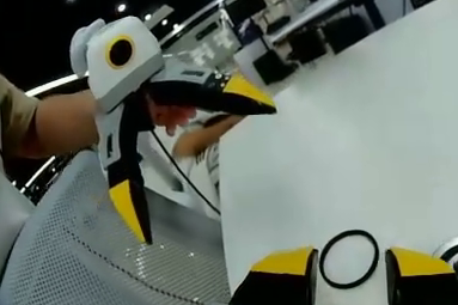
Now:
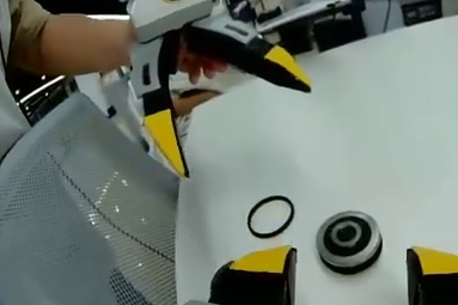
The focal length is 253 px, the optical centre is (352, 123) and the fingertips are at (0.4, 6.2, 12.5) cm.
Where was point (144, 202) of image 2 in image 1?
[189, 262]
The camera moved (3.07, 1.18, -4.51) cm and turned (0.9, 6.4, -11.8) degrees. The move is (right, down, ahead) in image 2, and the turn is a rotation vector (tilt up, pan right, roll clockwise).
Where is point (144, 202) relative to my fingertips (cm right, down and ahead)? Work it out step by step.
In image 1: (189, 262)
Lens distortion: too large to triangulate
Depth by eye ~ 21.0 cm
Right of the camera ~ -24.2 cm
Down from the camera ~ 9.2 cm
Offset = (right, down, depth) - fingertips = (-24.2, 9.2, 21.0) - (0.4, 6.2, 12.5) = (-24.6, 3.0, 8.5) cm
Is that point where the fingertips would close? no
